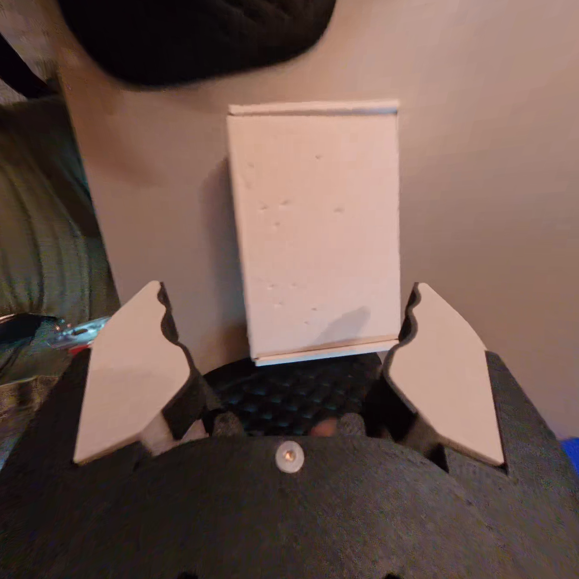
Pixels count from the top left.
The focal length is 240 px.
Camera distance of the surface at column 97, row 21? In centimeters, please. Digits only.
15
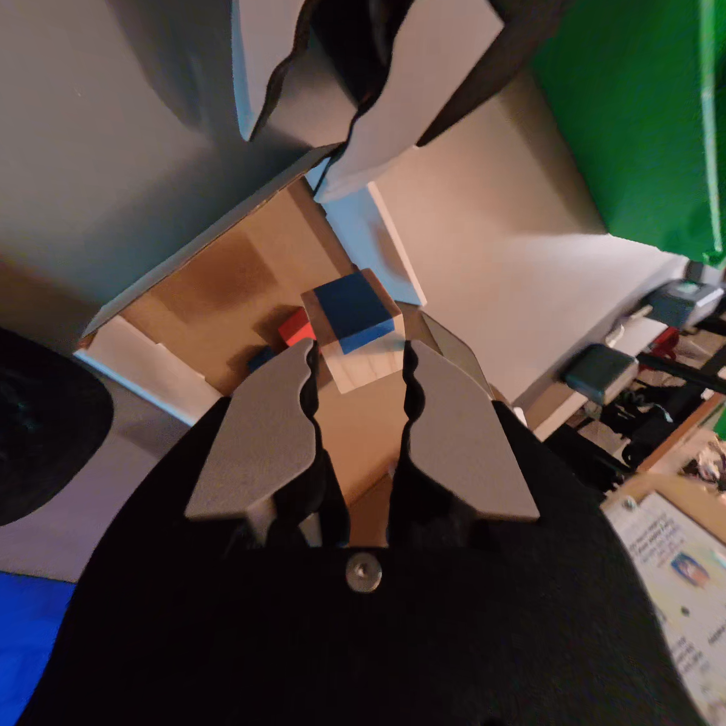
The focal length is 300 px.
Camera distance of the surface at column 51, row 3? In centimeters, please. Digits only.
12
